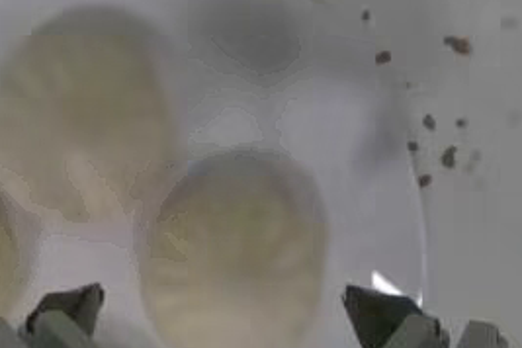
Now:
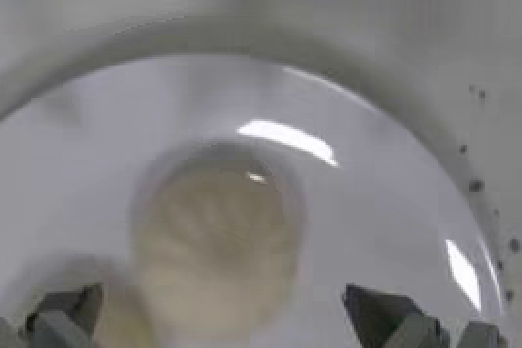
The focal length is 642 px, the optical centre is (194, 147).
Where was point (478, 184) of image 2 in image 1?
[385, 56]
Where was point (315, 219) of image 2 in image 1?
[196, 96]
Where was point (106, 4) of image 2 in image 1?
out of view
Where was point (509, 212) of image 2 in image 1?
[421, 87]
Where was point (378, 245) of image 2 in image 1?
[269, 123]
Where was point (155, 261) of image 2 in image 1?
out of view
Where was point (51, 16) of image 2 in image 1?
out of view
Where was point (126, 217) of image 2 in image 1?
out of view
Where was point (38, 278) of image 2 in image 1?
out of view
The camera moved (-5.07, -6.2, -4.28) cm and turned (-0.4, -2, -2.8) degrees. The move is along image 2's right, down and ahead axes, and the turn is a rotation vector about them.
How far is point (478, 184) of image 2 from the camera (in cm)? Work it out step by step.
Same point in image 1: (385, 56)
Lens distortion: small
Without the rotation = (385, 56) rotated by (0.4, 2, 2.8) degrees = (414, 60)
Disparity in y = 60 - 184 = -124 px
Pixels from centre = 60 - 147 = -87 px
Depth = (focal length × move down - pixels from centre × move ahead) / disparity = (642 × (-6.2) - (-87) × (-4.28)) / (-124) = (-3980.4 - 372.36) / (-124) = -4352.76 / (-124) = 35.1 cm
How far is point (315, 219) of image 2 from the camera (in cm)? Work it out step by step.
Same point in image 1: (196, 96)
Lens distortion: small
Without the rotation = (196, 96) rotated by (0.4, 2, 2.8) degrees = (221, 92)
Disparity in y = 92 - 219 = -127 px
Pixels from centre = 92 - 147 = -55 px
Depth = (focal length × move down - pixels from centre × move ahead) / disparity = (642 × (-6.2) - (-55) × (-4.28)) / (-127) = (-3980.4 - 235.4) / (-127) = -4215.8 / (-127) = 33.2 cm
